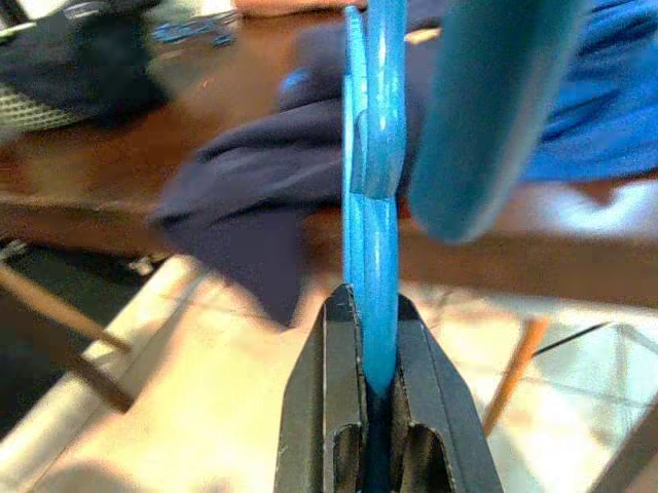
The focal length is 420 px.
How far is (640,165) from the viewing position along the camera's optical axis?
0.202m

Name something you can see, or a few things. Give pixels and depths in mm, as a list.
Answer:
- blue bar [372,204]: 77 mm

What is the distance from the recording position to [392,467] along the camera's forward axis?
7.2cm

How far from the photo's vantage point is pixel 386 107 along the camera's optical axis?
7.3 centimetres

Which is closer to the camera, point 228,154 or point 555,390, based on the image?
point 228,154

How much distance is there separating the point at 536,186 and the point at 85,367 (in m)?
1.109

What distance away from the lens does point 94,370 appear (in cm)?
103.4

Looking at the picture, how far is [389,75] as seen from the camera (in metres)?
0.073

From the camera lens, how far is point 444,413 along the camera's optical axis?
0.220ft

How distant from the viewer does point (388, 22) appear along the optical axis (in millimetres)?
73

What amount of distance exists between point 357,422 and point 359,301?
0.029 meters

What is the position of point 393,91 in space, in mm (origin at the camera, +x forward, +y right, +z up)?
(74, 11, 26)

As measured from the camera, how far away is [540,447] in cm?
80.8

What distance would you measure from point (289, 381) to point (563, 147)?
8.41 inches

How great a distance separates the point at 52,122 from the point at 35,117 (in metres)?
0.017

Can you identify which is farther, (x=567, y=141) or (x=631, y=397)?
(x=631, y=397)

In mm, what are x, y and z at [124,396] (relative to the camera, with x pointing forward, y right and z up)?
(1120, -549, -426)

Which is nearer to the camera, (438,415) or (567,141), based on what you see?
(438,415)
